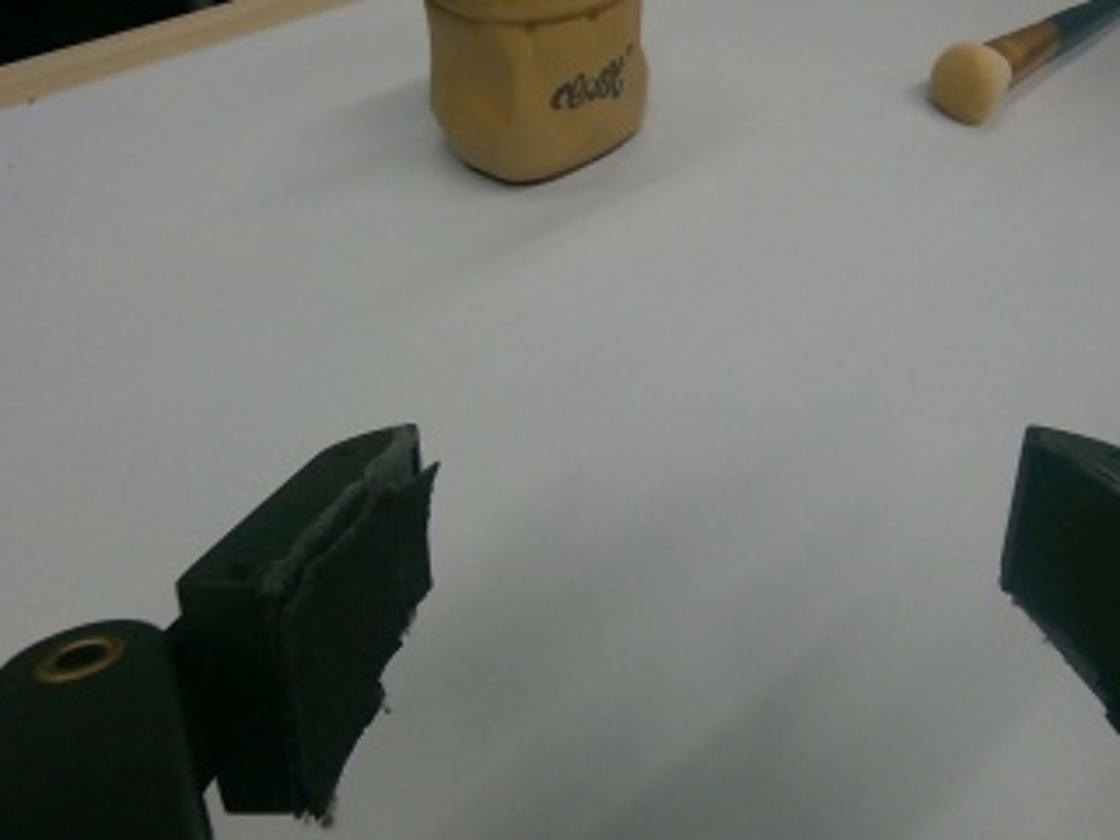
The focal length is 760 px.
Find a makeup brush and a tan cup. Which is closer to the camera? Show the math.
Makeup brush: pixel (978, 68), depth ≈ 30.9 cm
Tan cup: pixel (533, 61), depth ≈ 25.4 cm
Comparison: 25.4 < 30.9
Closer to the camera: tan cup
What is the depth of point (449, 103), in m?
0.275
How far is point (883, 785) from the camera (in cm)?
15.9
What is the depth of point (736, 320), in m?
0.246
